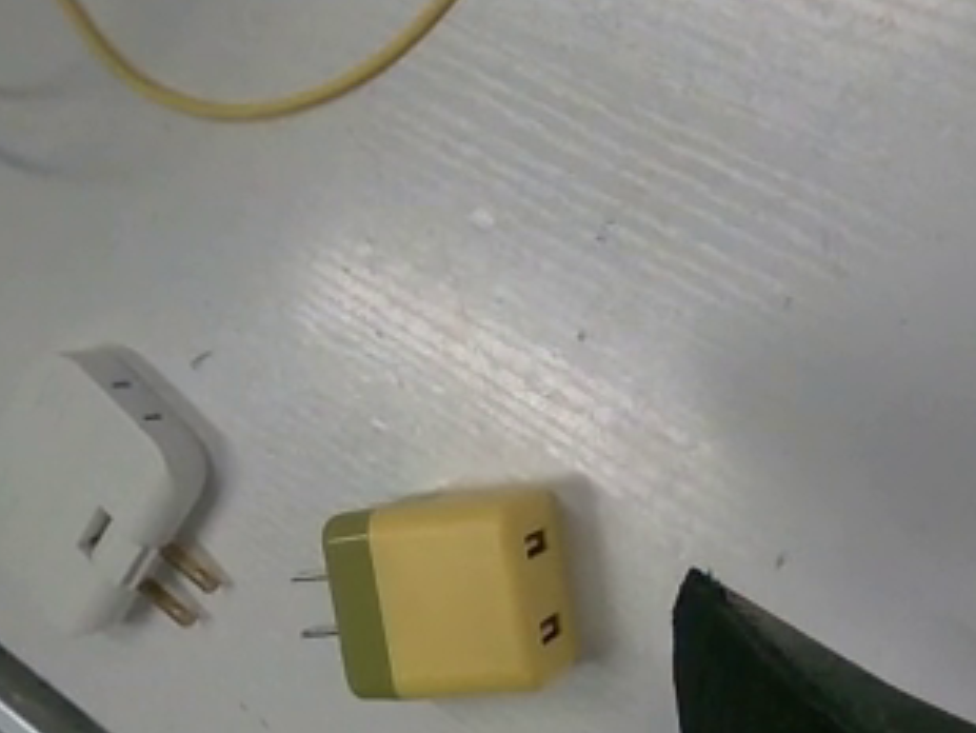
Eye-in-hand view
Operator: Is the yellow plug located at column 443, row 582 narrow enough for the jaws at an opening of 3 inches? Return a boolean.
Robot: true
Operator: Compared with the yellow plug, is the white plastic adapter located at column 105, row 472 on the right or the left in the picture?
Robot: left
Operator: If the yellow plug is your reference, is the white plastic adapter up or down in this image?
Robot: up
